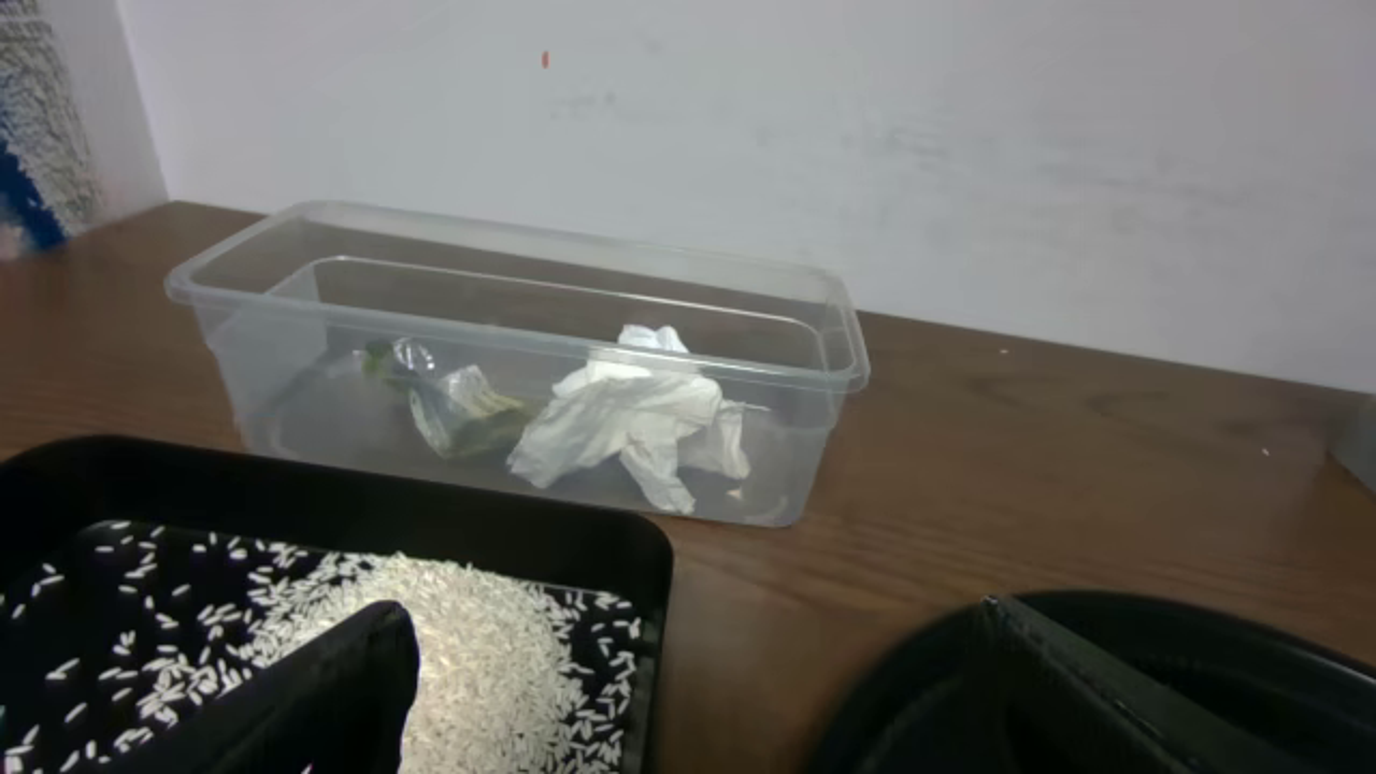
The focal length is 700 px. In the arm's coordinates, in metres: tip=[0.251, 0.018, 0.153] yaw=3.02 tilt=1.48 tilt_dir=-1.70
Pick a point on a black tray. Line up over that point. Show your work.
Black tray: pixel (78, 482)
Where the gripper would land: below the picture
Offset right in the picture: about -0.246 m
Offset up in the picture: about 0.169 m
Picture right, in the arm's axes = (cos(yaw), sin(yaw)) = (cos(3.02), sin(3.02)) = (-0.993, 0.121)
Picture up, in the arm's axes = (-sin(yaw), cos(yaw)) = (-0.121, -0.993)
Move = offset right * picture right + offset up * picture up = -0.246 * (-0.993, 0.121) + 0.169 * (-0.121, -0.993) = (0.224, -0.198) m
Target = tip + move = (0.251, 0.018) + (0.224, -0.198) = (0.475, -0.180) m
Length of the move = sqrt(0.224^2 + (-0.198)^2) = 0.299 m
Lined up before moving (within 0.02 m)? 0.299 >= 0.02, so no
